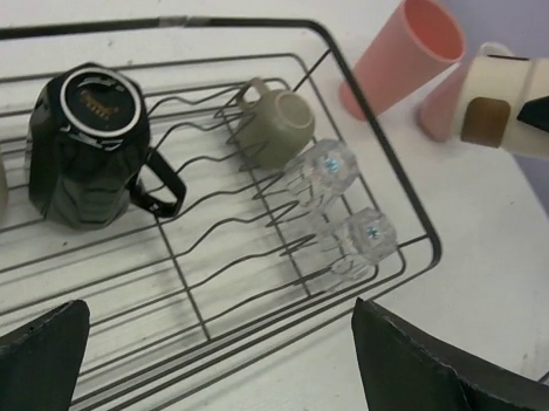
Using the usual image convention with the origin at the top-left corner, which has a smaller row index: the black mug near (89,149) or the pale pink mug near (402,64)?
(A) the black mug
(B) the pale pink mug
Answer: B
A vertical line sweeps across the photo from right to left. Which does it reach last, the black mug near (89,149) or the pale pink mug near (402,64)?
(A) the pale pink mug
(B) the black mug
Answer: B
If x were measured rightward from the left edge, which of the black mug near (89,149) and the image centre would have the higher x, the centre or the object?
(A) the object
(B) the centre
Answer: B
